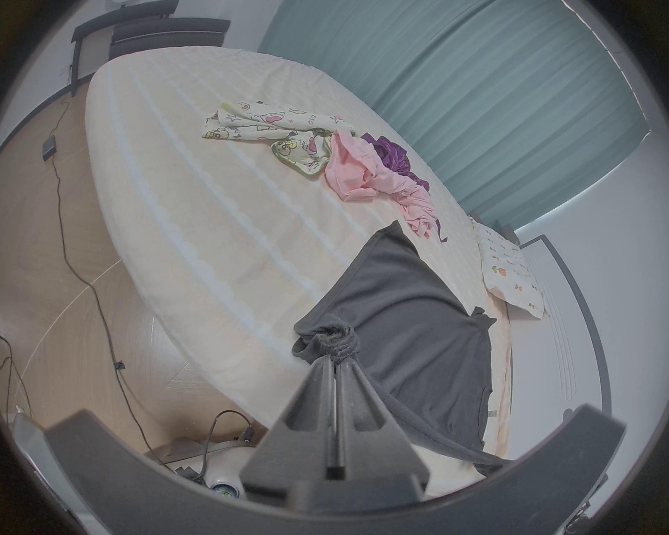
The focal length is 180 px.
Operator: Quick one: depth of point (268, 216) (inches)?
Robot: about 9.0 in
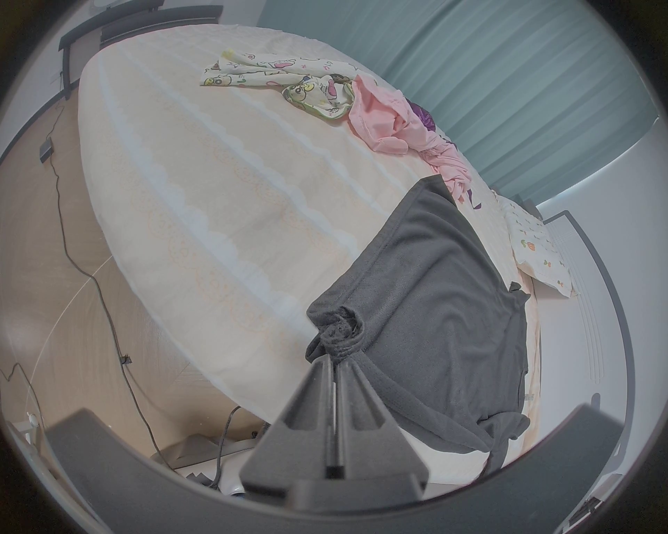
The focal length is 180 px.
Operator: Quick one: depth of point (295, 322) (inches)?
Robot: about 4.5 in
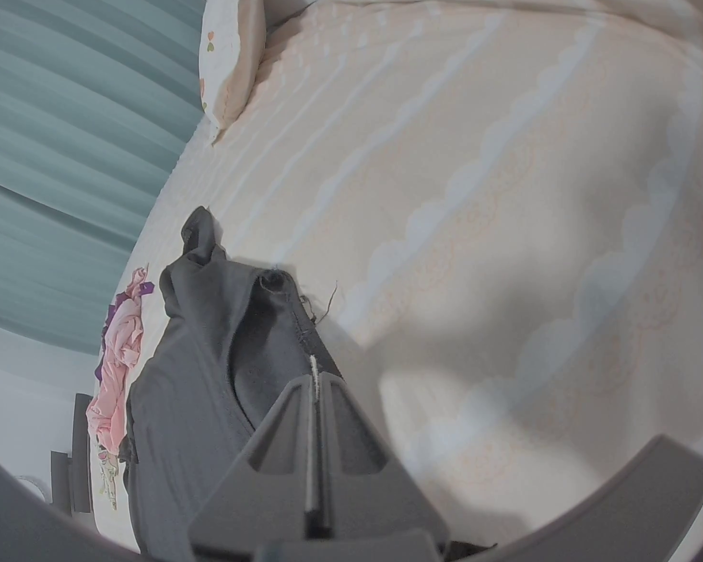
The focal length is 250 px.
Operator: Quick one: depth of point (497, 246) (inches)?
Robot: about 3.9 in
